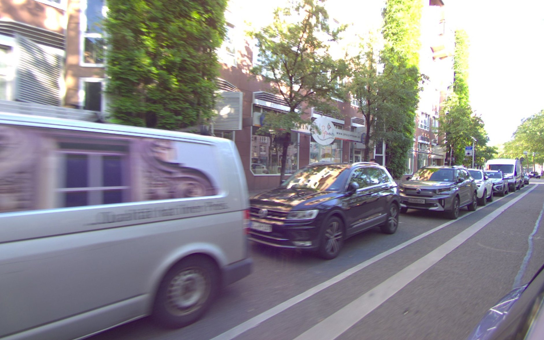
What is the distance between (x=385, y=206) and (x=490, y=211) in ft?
21.0

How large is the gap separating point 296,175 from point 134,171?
4.34m

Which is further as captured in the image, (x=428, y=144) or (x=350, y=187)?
(x=428, y=144)

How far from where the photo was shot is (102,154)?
230cm

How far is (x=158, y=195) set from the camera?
2569 mm

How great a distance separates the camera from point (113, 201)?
2.30 m

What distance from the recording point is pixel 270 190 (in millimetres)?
5613

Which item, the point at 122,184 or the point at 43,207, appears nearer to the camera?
the point at 43,207

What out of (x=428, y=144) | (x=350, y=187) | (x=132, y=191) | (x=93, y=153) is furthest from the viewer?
(x=428, y=144)

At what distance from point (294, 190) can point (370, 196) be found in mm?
1741

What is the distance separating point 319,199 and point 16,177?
3783mm

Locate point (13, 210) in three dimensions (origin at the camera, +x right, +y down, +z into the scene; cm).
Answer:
(-169, 26, 186)

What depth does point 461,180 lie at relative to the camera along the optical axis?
9.41 m

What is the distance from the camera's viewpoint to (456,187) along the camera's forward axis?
8.86 metres

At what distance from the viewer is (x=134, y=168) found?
249 cm

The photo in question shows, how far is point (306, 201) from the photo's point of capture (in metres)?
4.64

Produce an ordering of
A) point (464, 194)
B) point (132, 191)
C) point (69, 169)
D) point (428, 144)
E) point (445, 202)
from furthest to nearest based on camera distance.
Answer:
point (428, 144), point (464, 194), point (445, 202), point (132, 191), point (69, 169)

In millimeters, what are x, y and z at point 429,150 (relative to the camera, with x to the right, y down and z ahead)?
(19349, -2319, 35257)

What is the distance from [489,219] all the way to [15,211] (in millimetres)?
10665

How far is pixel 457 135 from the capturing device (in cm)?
3109

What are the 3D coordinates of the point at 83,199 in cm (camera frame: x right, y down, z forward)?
(-142, 21, 216)

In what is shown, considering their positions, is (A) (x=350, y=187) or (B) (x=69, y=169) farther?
(A) (x=350, y=187)

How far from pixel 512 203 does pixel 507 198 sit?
107 inches
